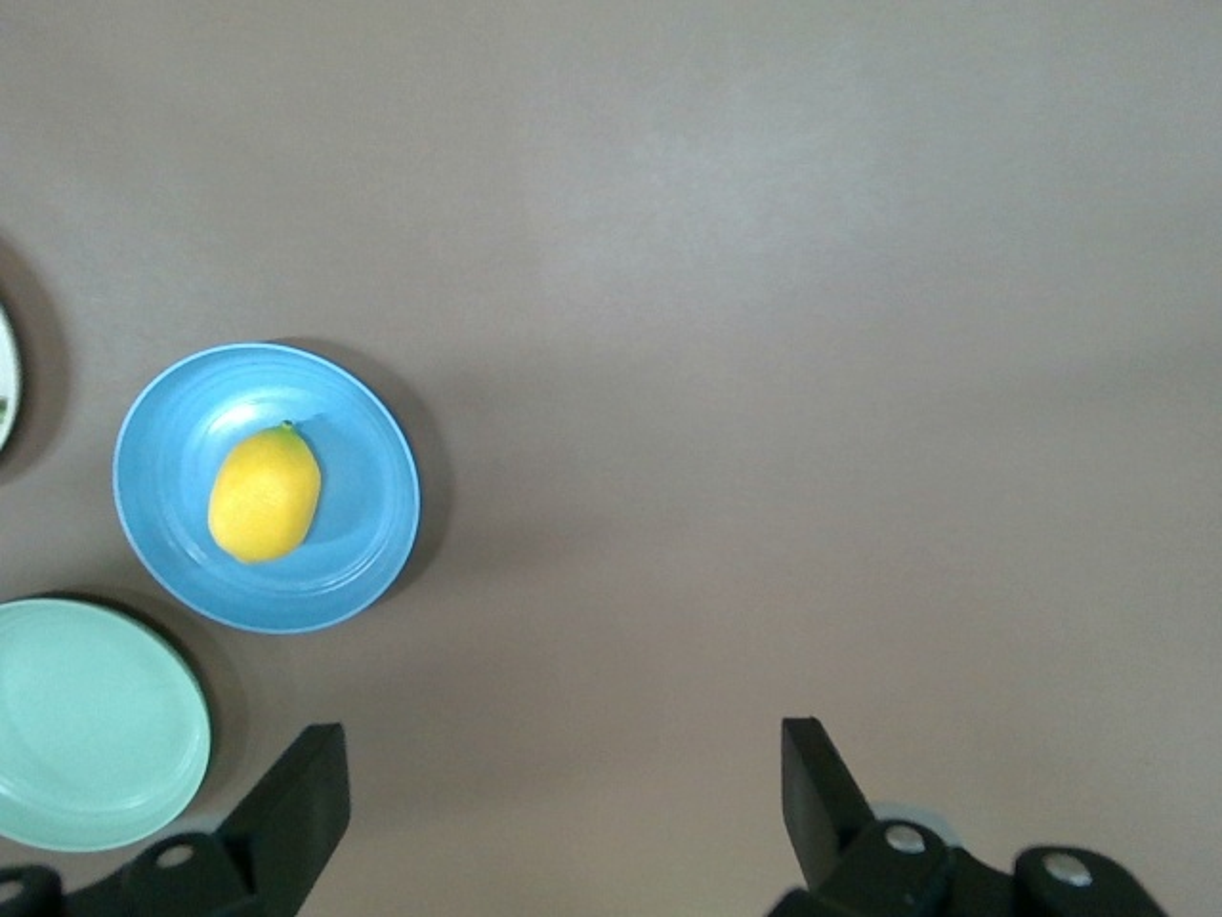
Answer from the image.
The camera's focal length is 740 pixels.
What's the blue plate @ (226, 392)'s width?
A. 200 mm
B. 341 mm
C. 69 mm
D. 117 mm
A. 200 mm
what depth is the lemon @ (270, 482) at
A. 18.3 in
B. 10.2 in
A. 18.3 in
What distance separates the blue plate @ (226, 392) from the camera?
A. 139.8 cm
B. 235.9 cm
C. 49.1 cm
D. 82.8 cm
C. 49.1 cm
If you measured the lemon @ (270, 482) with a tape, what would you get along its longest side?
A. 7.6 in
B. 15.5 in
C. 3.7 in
C. 3.7 in
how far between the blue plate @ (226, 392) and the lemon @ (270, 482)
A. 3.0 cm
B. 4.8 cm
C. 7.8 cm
C. 7.8 cm
